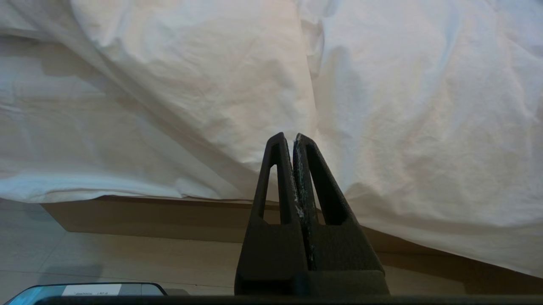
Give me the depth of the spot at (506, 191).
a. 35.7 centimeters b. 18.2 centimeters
a
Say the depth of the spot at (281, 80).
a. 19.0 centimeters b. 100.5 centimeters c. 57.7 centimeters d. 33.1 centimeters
d
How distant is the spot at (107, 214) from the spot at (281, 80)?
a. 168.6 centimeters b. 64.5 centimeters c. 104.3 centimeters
b
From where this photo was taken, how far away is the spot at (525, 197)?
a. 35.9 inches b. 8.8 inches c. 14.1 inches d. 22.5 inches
c
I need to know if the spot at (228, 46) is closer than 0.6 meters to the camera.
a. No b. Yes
b
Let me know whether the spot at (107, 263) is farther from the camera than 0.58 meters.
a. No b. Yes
b
